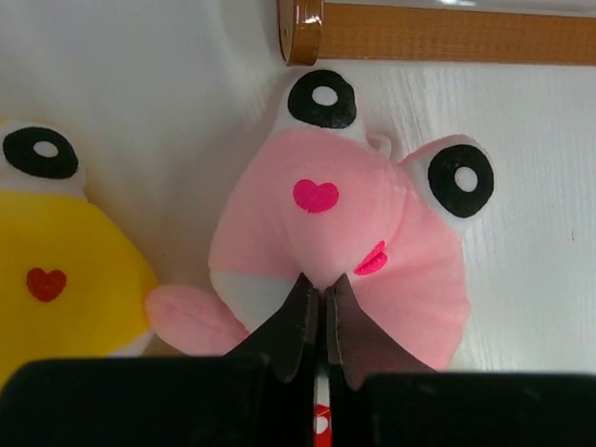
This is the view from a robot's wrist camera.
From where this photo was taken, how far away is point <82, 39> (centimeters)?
17cm.
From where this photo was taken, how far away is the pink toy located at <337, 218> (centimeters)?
14cm.
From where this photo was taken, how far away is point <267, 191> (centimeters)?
15cm.
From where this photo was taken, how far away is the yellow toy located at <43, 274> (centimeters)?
13cm.
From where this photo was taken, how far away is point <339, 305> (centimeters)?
11cm.
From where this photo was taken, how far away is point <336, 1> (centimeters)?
18cm.
